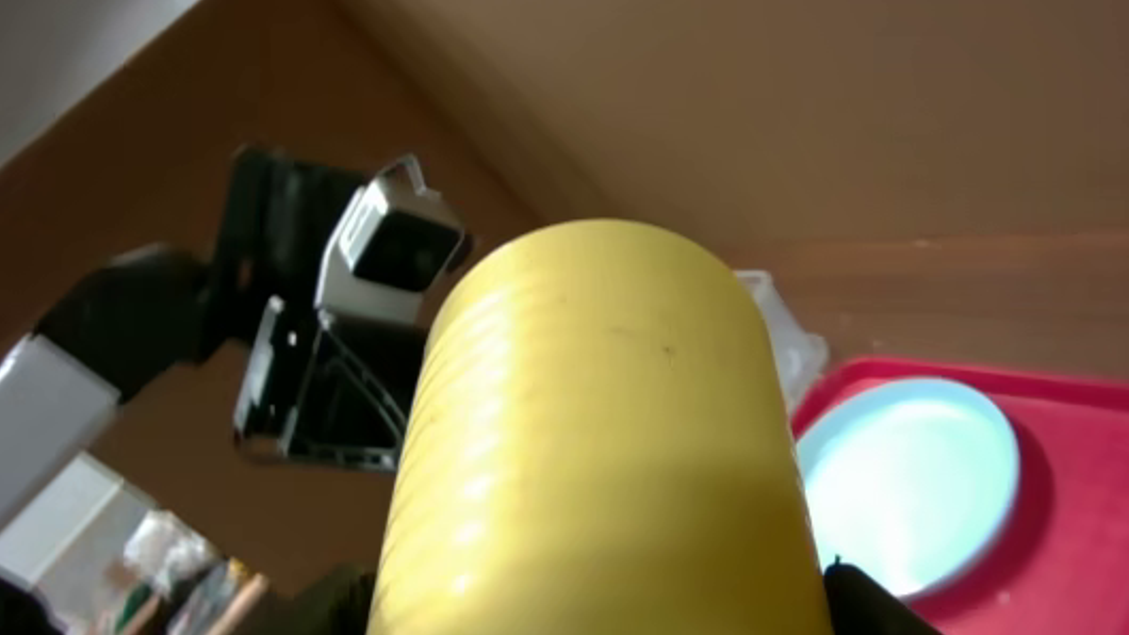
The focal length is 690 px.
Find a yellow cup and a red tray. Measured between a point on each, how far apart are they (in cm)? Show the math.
Yellow cup: at (597, 599), depth ≈ 7.3 cm
Red tray: at (1049, 612), depth ≈ 37.6 cm
Difference across the image ≈ 27.8 cm
Depth difference = 37.6 − 7.3 = 30.3 cm
Straight-line distance = √(difference across the image² + depth difference²) = √(27.8² + 30.3²) = 41.1 cm
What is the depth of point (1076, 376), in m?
0.443
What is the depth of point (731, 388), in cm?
9.8
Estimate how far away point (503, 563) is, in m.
0.076
